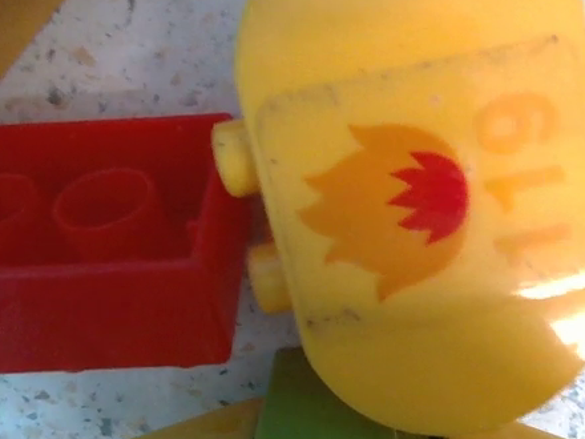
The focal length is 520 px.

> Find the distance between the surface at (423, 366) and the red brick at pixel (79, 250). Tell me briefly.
Looks like 4.3cm.
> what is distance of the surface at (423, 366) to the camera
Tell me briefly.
I'd say 6.1cm.
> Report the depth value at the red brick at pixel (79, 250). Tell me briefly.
I'd estimate 6.3cm.
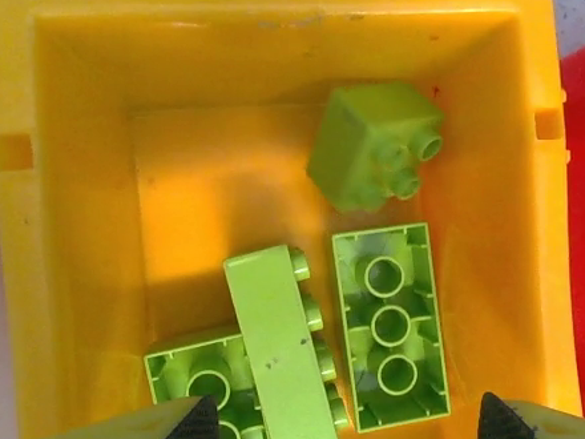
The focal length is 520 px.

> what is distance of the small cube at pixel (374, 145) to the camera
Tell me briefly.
Approximately 14.3cm.
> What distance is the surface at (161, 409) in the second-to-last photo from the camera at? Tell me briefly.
Estimated at 10.0cm.
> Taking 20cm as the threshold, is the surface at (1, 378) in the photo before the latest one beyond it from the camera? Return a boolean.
false
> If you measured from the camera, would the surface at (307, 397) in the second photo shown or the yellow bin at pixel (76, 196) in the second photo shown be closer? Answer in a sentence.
The yellow bin at pixel (76, 196) in the second photo shown is closer to the camera.
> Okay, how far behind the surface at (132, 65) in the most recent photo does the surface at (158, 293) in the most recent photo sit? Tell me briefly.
The gap is 4.8cm.
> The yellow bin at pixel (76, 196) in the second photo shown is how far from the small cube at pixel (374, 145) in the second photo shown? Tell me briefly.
Close to 7.6cm.
